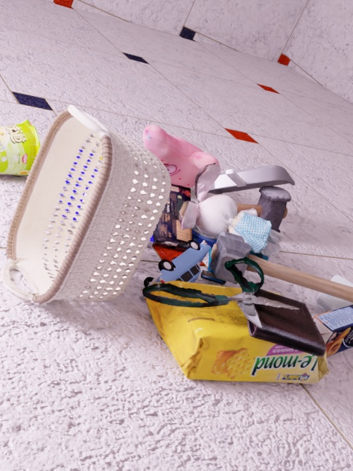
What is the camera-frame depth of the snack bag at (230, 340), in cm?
93.5
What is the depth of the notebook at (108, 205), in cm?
117.4
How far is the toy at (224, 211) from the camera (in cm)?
120.4
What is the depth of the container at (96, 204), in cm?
89.7
